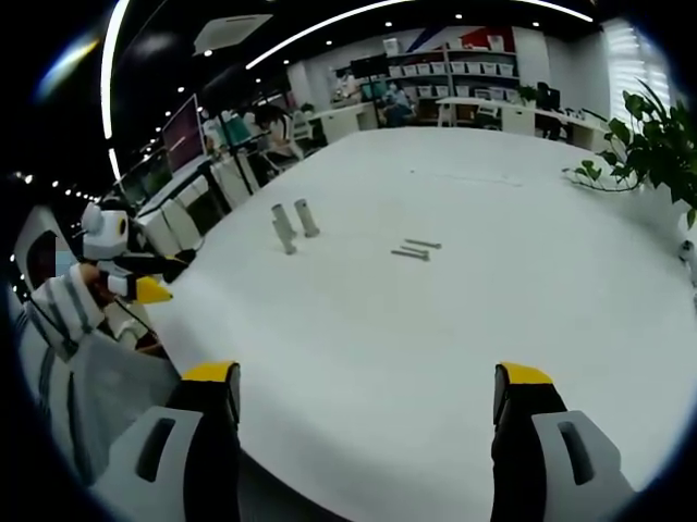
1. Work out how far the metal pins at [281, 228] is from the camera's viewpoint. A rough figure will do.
37 cm from the camera.
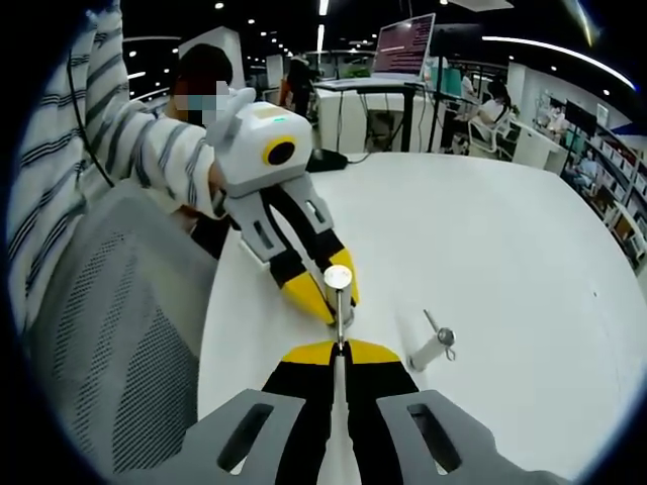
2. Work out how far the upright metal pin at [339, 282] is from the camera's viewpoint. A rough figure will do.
14 cm from the camera.
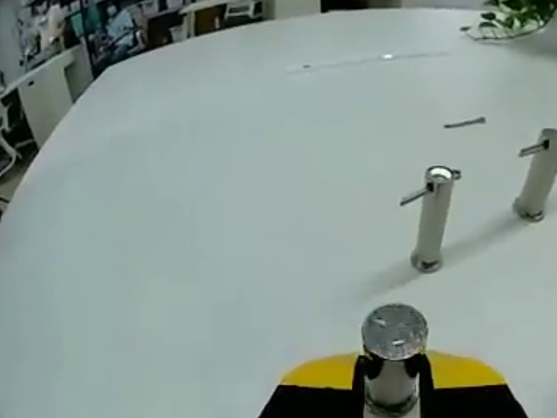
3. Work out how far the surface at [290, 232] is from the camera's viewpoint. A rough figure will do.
22 cm from the camera.
